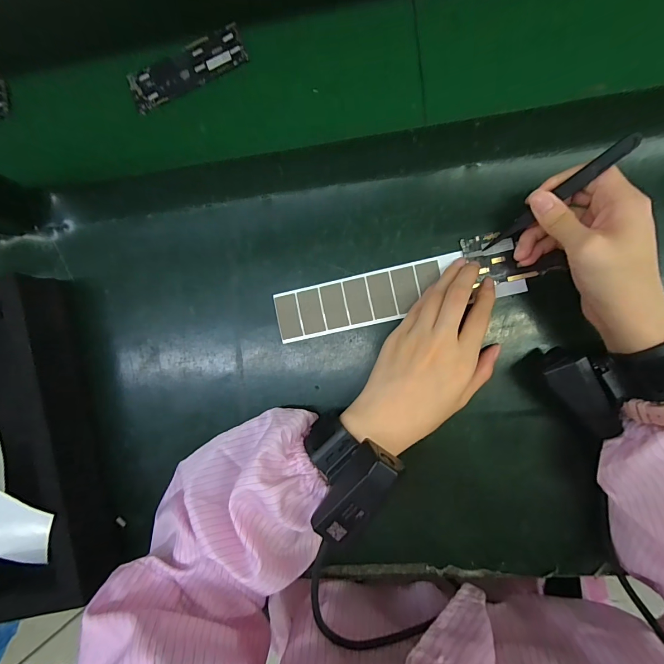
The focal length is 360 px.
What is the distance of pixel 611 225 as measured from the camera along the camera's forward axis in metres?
0.23

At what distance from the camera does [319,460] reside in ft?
0.88

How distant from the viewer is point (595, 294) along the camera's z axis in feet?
0.78

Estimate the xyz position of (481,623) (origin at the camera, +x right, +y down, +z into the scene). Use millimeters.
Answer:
(103, 201, 245)

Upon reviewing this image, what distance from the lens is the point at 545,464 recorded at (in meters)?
0.30

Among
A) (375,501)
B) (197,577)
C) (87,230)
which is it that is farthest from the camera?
(87,230)

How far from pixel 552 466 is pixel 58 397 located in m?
0.43

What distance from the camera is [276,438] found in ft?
0.89

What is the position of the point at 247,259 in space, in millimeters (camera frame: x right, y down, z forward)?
(-80, -69, 338)

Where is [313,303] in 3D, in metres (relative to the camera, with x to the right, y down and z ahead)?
(-0.017, -0.026, 0.326)

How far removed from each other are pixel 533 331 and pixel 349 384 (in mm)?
164

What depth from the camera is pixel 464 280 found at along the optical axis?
278mm

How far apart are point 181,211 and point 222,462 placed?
23.7 centimetres

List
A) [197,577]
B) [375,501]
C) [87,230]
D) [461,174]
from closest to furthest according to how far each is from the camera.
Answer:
[375,501]
[197,577]
[461,174]
[87,230]

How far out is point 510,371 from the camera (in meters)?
0.30

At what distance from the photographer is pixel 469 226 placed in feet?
1.01

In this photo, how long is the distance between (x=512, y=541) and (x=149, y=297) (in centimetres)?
39.5

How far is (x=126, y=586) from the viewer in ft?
0.83

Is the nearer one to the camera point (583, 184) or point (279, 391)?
point (583, 184)

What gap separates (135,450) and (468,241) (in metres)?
0.37

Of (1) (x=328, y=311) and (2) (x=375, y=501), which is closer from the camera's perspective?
(2) (x=375, y=501)

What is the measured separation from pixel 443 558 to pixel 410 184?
329 mm

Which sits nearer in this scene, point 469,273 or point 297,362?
point 469,273
